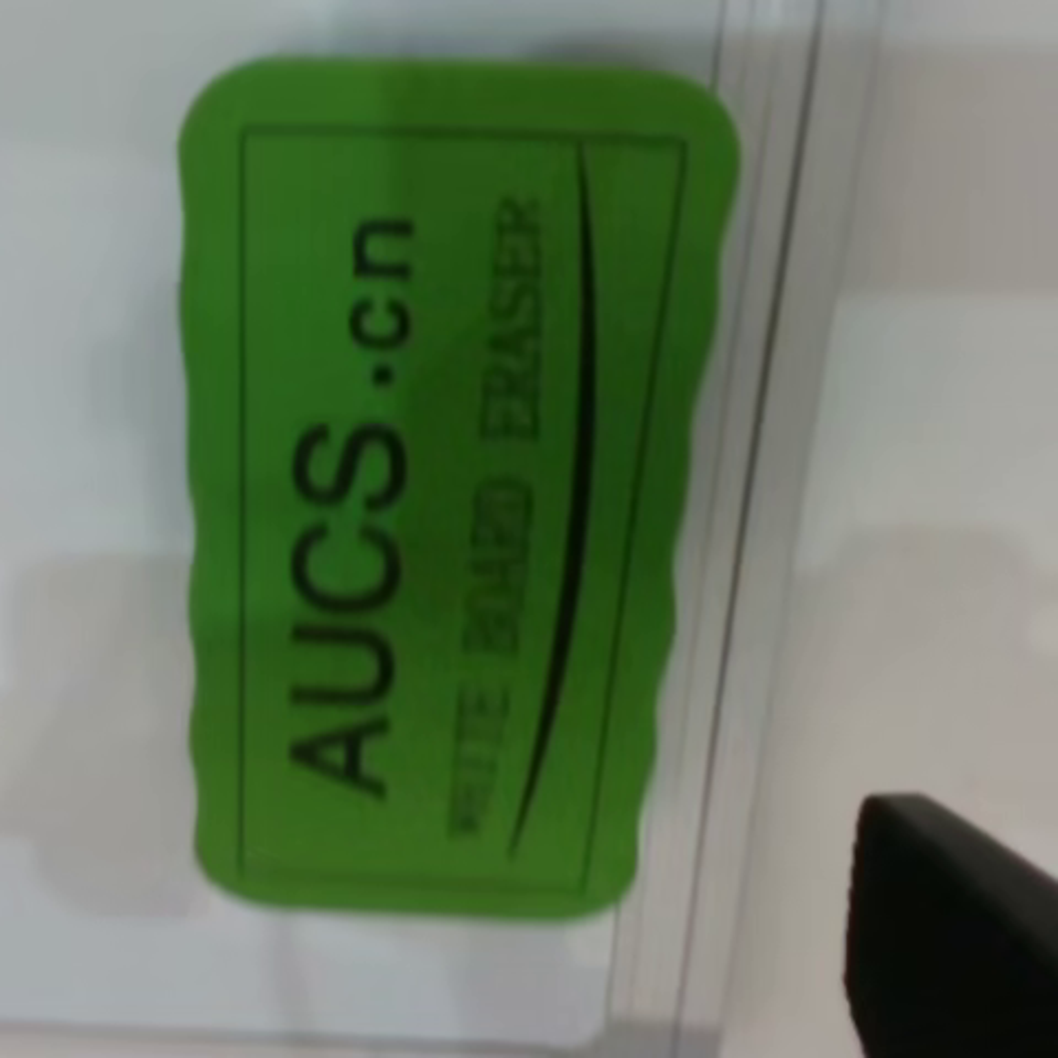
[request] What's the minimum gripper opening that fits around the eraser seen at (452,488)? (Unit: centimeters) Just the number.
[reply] 6.3
